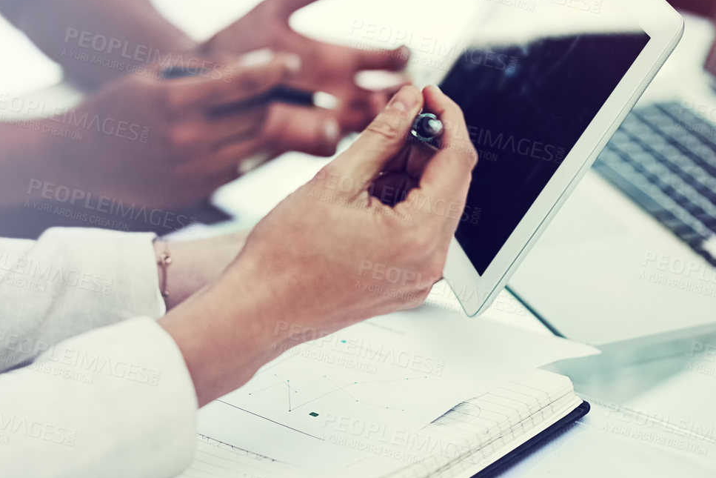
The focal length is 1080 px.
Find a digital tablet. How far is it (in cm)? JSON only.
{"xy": [543, 84], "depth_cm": 57.8}
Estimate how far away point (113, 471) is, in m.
0.448
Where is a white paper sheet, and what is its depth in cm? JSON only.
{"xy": [371, 386], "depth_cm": 53.3}
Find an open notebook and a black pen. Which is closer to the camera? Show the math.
Open notebook: at (357, 473), depth ≈ 45.6 cm
Black pen: at (267, 95), depth ≈ 75.1 cm
Depths: 45.6 < 75.1
Closer to the camera: open notebook
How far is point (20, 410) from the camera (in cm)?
45.5
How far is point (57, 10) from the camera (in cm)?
94.3
